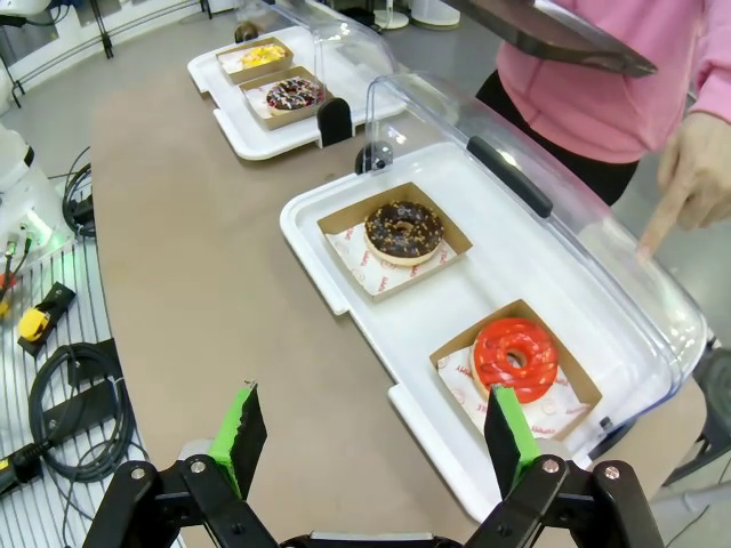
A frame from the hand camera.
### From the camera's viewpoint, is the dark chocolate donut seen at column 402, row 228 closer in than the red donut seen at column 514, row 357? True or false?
false

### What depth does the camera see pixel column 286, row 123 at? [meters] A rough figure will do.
about 0.64 meters

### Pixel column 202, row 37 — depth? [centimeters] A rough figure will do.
about 281 centimeters

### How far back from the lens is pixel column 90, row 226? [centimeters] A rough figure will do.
about 72 centimeters

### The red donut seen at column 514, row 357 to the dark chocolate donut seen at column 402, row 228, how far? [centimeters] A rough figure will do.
about 20 centimeters

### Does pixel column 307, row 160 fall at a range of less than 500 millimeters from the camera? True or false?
false

